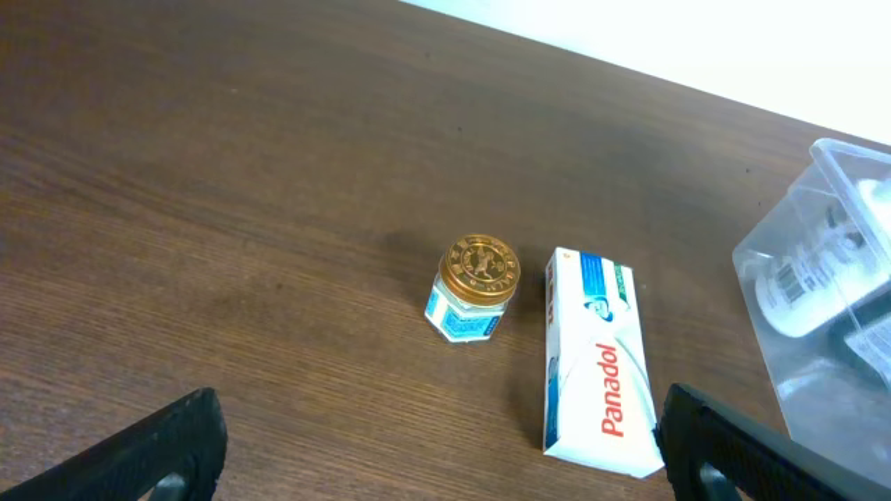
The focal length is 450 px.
As seen in the frame, on which horizontal side of the round gold-coloured disc are the fingertips?
Options: right | left
left
quick one: in the image, would the round gold-coloured disc go down or up to get to the white Panadol box at pixel (599, 401)?
Options: down | up
down
Which lateral direction should the white Panadol box at pixel (599, 401) be displaced in so that it is horizontally centred in the frame, the camera remaining stationary?
Options: left | right
left
